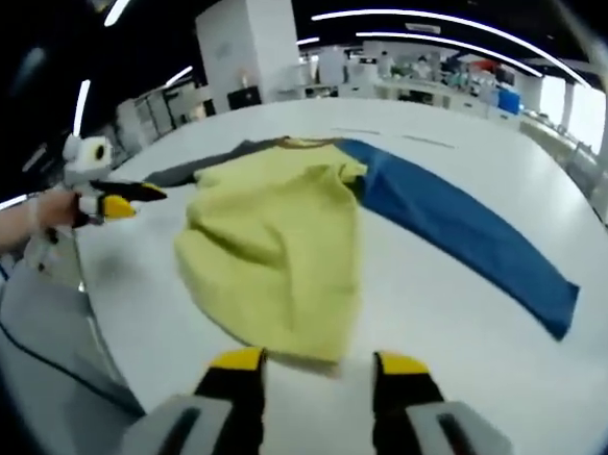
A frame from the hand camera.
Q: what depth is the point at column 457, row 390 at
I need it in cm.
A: 8 cm
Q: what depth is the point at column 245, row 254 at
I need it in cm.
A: 20 cm
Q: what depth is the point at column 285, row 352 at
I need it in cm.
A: 13 cm
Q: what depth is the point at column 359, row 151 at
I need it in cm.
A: 35 cm
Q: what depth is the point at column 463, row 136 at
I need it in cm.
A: 42 cm
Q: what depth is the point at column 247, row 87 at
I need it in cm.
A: 219 cm
